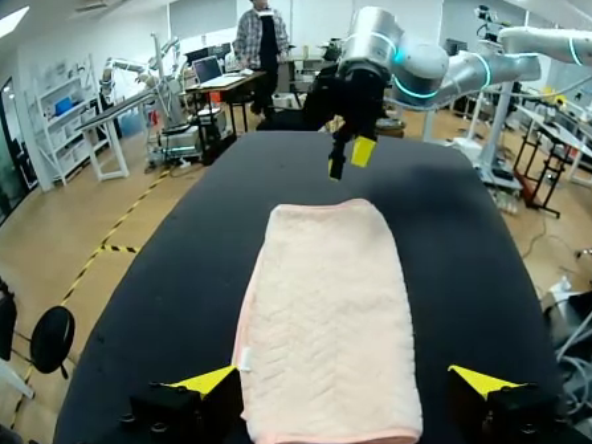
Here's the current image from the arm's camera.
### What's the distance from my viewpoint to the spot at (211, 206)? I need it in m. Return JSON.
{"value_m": 0.537}

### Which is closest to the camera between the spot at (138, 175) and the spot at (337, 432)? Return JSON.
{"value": "spot at (337, 432)"}

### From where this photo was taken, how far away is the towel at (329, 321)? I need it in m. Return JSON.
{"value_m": 0.289}

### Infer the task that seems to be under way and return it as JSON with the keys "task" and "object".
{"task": "folding or handling cloth", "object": "towel"}

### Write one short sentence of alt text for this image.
A pale pink towel lies on a black table beneath robot grippers in a busy lab.

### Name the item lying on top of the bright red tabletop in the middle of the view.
The tabletop is black; a towel lies on it.

